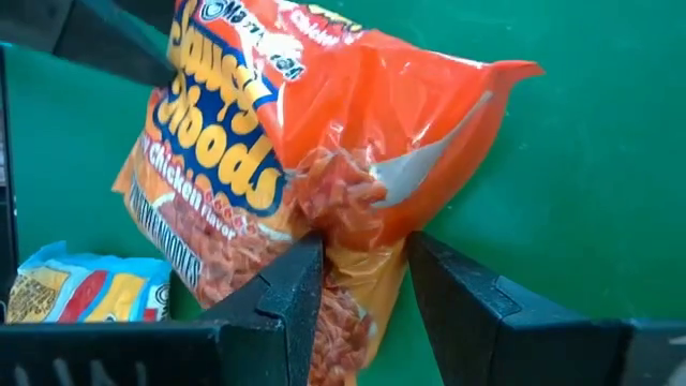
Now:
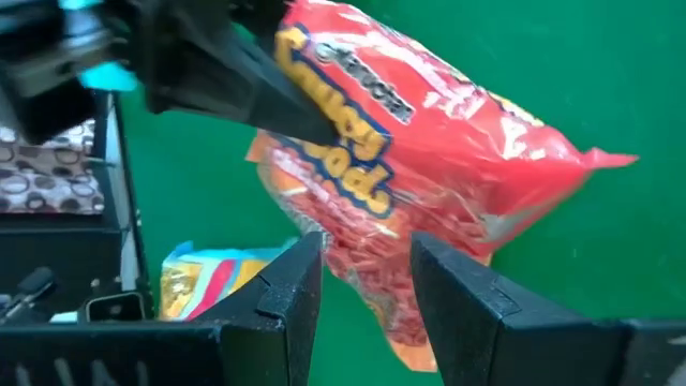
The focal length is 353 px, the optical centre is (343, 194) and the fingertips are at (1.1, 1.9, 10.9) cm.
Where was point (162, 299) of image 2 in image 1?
[7, 317]
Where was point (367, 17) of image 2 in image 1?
out of view
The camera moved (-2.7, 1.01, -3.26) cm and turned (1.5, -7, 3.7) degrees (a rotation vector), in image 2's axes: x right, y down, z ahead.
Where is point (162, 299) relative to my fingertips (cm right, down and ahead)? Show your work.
In image 1: (7, 317)
Lens distortion: small
With the camera's turn undone = (7, 317) rotated by (-1.5, 7, -3.7) degrees = (86, 333)
Parallax in x = 86 - 162 = -76 px
Pixels from centre = 86 - 343 = -257 px
Depth = (focal length × move right - pixels from centre × move ahead) / parallax = (353 × (-2.7) - (-257) × (-3.26)) / (-76) = (-953.1 - 837.82) / (-76) = -1790.92 / (-76) = 23.6 cm
Right of the camera = (x - centre x) × depth / focal length = (162 - 343) × 23.6 / 353 = -12.1 cm
Down from the camera = (y - centre y) × depth / focal length = (299 - 194) × 23.6 / 353 = 7.0 cm
Offset = (right, down, depth) - fingertips = (-12.1, 7.0, 23.6) - (1.1, 1.9, 10.9) = (-13.2, 5.1, 12.7) cm
If I closed now, would that point be between the fingertips? no
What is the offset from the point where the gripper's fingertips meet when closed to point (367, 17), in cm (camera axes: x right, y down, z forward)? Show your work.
In image 1: out of view, so can't triangulate
Depth ≈ 13.9 cm
Right of the camera = (x - centre x) × depth / focal length = (367 - 343) × 13.9 / 353 = 0.9 cm
Down from the camera = (y - centre y) × depth / focal length = (17 - 194) × 13.9 / 353 = -7.0 cm
Offset = (right, down, depth) - fingertips = (0.9, -7.0, 13.9) - (1.1, 1.9, 10.9) = (-0.2, -8.9, 3.0) cm
If I closed now, would that point be between the fingertips? no
